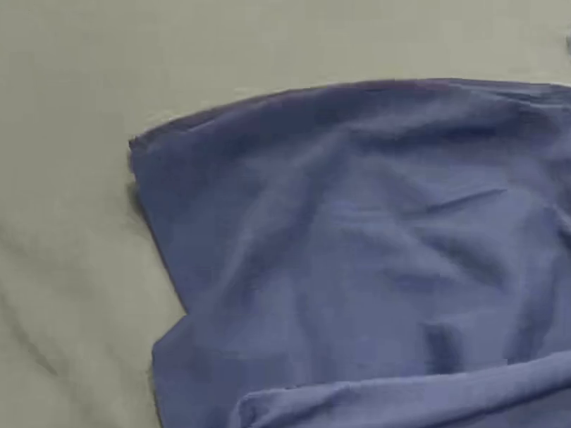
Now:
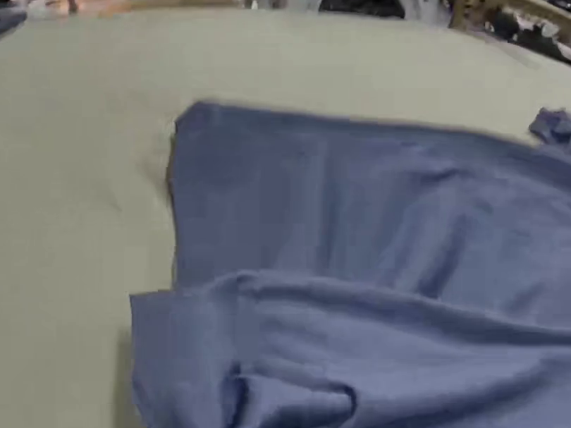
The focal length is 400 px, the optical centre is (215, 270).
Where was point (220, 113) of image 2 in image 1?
[228, 151]
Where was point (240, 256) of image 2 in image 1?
out of view
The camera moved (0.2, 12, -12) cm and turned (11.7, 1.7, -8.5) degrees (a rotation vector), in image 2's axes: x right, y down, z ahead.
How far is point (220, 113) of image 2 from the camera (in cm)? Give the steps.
In image 1: (228, 151)
Lens distortion: too large to triangulate
Depth by eye ~ 33.9 cm
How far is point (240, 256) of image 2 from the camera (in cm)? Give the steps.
In image 1: out of view, so can't triangulate
Depth by eye ~ 21.6 cm
